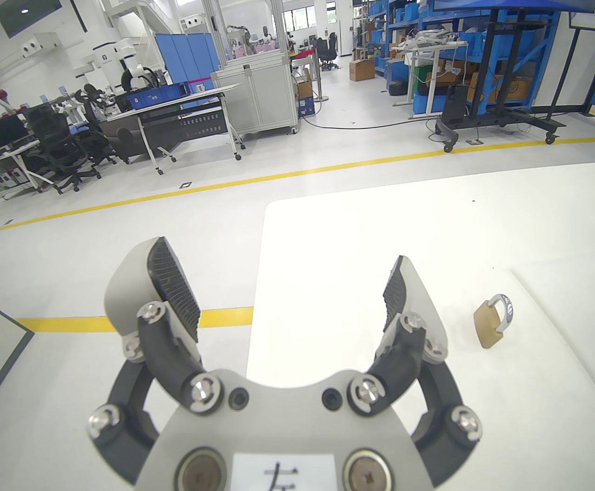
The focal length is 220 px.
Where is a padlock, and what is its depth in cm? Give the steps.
Pixel: (492, 322)
Edges: (480, 306), (504, 331)
Span in the image = √((504 − 480)² + (331 − 306)²) = 35 px
Actual span ≈ 3.6 cm
Distance from the camera = focal length × actual span ÷ span in the image = 220 × 3.6 ÷ 35 = 22.6 cm
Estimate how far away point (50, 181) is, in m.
3.180
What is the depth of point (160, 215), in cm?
211.5
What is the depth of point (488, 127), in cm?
224.6
